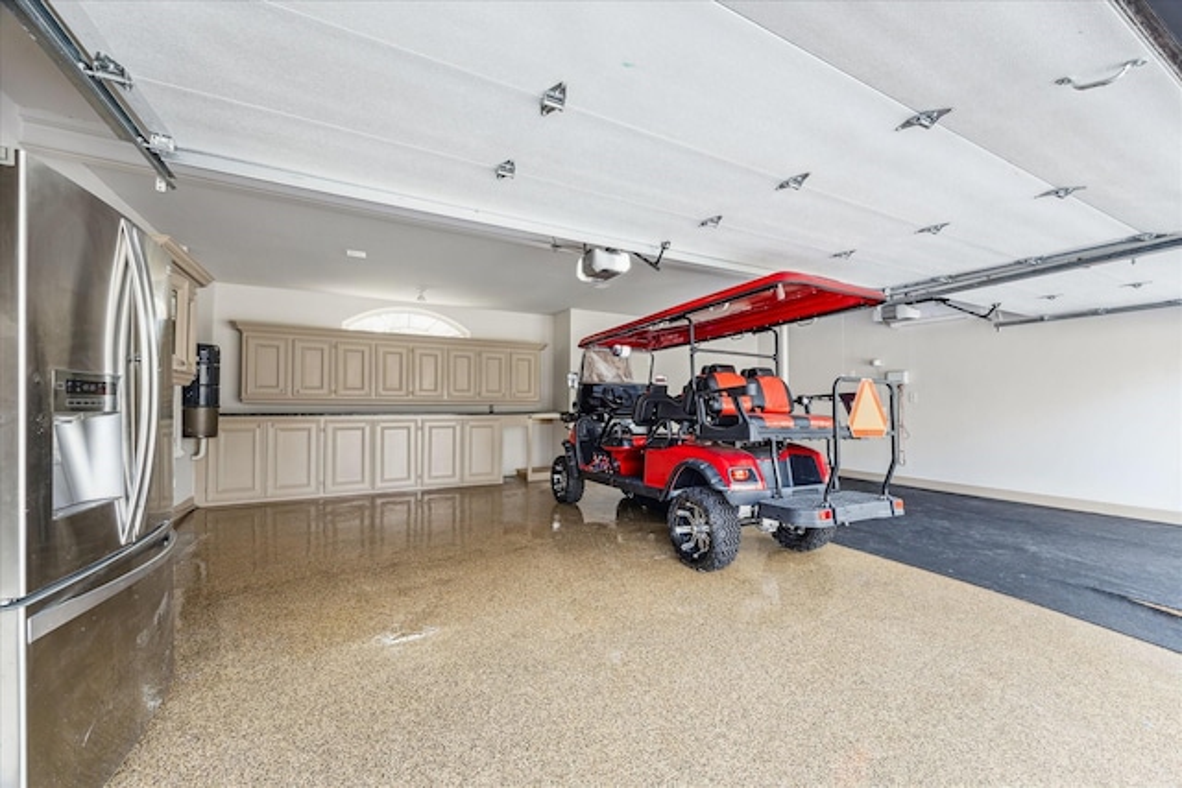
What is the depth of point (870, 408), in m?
3.162
